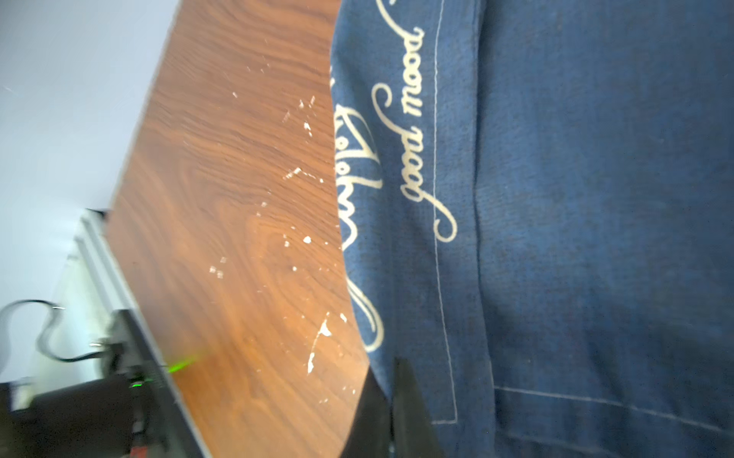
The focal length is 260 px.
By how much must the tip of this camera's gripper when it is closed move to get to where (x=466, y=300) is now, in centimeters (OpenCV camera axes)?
(4.0, -2.3, 1.3)

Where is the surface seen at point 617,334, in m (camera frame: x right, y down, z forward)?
(0.086, 0.034, 0.089)

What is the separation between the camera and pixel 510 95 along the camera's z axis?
0.373 feet

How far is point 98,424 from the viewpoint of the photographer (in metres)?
0.204

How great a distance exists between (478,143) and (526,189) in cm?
2.9

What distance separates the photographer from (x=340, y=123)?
4.27 inches

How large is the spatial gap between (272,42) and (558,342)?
27.7 cm

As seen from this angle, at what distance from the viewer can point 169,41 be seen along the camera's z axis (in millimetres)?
339

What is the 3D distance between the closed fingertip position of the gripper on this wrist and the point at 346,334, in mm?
57

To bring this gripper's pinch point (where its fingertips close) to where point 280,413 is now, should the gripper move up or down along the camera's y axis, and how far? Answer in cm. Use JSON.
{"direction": "down", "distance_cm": 6.0}

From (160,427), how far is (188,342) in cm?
6.3

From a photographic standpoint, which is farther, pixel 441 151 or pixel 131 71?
pixel 131 71

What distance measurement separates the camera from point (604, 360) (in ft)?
0.298

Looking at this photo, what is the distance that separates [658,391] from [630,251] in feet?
0.140

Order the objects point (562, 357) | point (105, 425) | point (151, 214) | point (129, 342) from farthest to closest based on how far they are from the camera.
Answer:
point (151, 214) → point (129, 342) → point (105, 425) → point (562, 357)

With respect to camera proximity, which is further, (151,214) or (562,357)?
(151,214)

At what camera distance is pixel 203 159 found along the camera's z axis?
9.97 inches

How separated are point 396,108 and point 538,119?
0.211 ft

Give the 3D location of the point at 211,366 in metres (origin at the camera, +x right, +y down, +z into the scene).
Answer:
(-0.127, 0.103, 0.206)

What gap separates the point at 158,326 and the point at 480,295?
0.301m

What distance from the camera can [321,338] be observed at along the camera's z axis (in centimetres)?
15.8

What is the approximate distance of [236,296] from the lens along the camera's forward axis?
0.202m

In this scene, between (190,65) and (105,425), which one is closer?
(105,425)

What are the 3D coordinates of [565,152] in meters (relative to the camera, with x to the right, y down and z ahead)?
(0.077, -0.028, 0.101)

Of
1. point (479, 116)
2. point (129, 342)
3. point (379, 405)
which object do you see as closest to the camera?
point (379, 405)

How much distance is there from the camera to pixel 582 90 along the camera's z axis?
4.00 inches

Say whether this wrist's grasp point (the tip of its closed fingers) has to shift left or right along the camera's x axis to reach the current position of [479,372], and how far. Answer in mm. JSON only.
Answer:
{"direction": "right", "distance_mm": 42}
